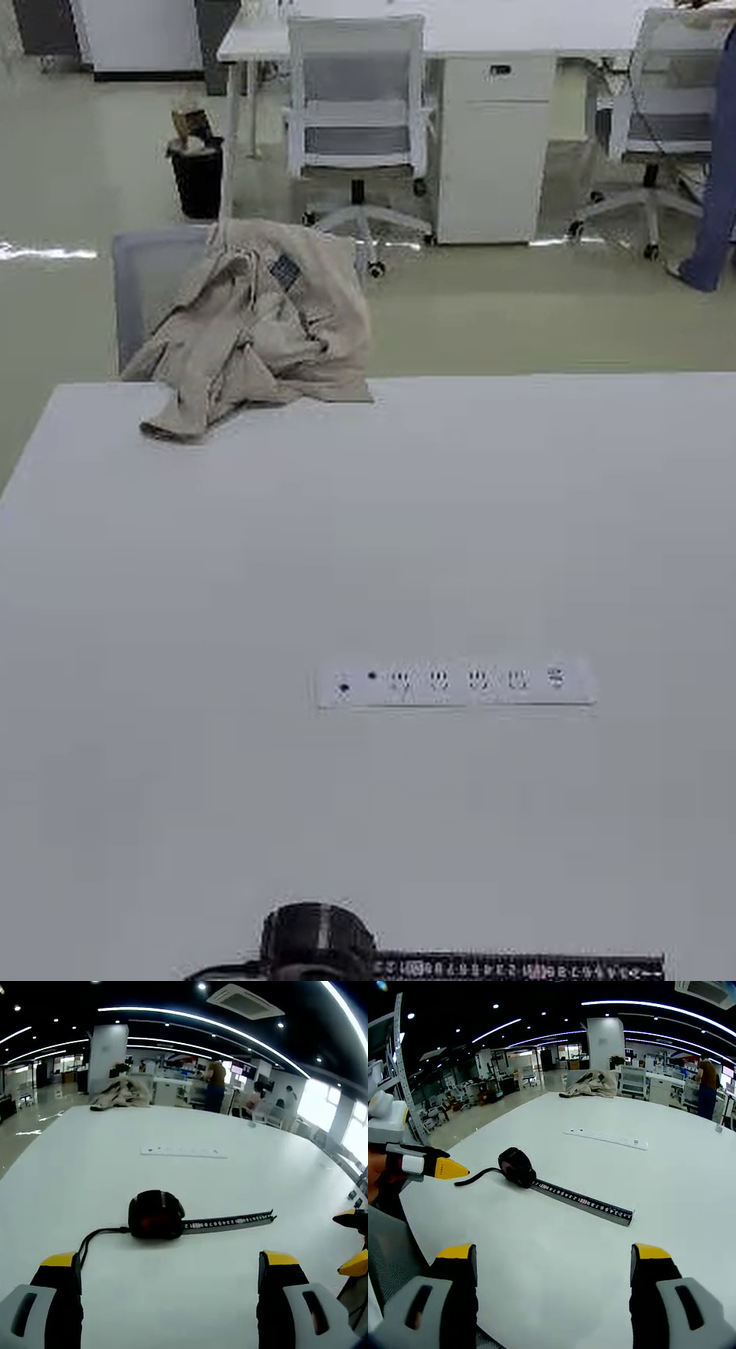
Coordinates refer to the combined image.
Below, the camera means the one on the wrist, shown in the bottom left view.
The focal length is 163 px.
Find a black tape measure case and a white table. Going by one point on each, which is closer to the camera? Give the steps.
Black tape measure case: at (157, 1214), depth: about 22.2 cm
White table: at (96, 1149), depth: about 45.5 cm
Depths: 22.2 < 45.5
Answer: black tape measure case
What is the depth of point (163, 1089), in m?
2.826
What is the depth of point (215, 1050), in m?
4.911
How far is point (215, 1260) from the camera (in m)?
0.248
